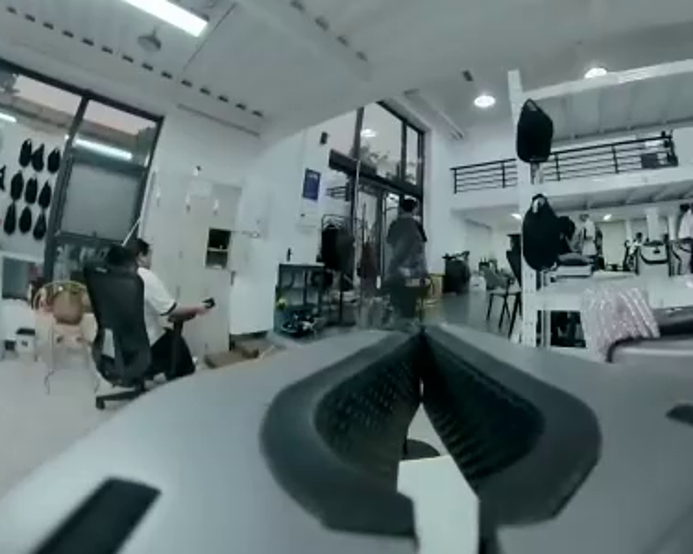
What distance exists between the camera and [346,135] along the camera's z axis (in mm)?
4553

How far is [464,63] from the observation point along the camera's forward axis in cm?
147.7

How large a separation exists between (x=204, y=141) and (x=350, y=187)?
2.50 meters

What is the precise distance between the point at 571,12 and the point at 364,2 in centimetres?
145.4

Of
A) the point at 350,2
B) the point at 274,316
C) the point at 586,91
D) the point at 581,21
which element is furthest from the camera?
the point at 274,316

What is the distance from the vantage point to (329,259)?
4247 millimetres

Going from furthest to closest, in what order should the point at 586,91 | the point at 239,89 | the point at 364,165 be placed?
the point at 364,165 → the point at 239,89 → the point at 586,91

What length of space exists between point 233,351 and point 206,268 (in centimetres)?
87.5

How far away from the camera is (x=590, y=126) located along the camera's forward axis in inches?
36.49

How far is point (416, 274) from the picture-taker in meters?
1.39

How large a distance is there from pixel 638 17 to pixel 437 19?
4.670ft

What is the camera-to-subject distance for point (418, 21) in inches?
55.30

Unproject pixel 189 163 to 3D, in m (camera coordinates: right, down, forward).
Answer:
(-1.751, -1.106, 2.784)

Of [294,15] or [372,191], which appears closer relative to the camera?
[294,15]

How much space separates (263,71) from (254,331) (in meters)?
2.69

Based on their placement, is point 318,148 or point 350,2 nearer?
point 350,2

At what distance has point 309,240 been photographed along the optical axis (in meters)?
4.06

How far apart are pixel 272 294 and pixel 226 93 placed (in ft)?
7.66

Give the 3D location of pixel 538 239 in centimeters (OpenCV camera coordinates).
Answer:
(64.7, -9.8, 80.3)

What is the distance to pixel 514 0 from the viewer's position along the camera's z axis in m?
0.99

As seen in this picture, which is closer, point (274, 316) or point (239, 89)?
point (239, 89)

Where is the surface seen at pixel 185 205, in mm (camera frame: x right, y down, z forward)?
(-1583, -601, 2603)

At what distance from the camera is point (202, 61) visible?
211.3cm
